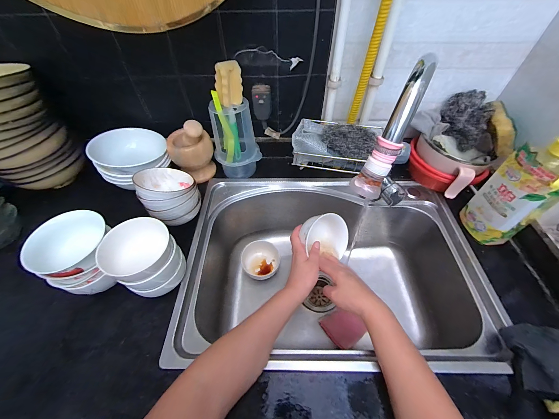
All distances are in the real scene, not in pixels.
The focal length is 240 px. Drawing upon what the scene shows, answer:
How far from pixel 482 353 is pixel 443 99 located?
20.53 inches

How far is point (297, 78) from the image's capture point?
0.539 metres

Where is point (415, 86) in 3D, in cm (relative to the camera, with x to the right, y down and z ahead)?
(14.9, -13.5, 26.7)

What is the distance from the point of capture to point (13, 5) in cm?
42.3

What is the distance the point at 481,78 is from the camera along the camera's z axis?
0.543 m

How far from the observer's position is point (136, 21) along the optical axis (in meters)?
0.355

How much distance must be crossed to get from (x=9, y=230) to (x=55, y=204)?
10.5 centimetres

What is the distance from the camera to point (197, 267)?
483 mm

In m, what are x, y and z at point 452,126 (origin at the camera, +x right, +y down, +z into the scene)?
(0.403, -0.193, 0.566)

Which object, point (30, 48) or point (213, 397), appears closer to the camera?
point (213, 397)

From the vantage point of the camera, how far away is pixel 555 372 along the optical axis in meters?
0.342

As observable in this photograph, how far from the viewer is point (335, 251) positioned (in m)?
0.528

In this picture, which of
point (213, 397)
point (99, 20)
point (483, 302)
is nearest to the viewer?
point (213, 397)

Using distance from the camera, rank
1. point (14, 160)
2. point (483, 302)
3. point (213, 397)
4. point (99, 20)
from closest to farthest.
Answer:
point (213, 397) → point (99, 20) → point (483, 302) → point (14, 160)

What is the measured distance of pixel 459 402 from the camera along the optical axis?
0.349m

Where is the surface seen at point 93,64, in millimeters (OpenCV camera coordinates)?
(-406, -315, 527)

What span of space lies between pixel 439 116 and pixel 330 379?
1.966ft

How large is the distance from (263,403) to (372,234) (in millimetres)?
466

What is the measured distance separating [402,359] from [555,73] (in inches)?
22.91

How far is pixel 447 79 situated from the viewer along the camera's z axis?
1.763 ft

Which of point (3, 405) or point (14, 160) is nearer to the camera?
point (3, 405)

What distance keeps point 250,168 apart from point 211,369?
0.464 meters
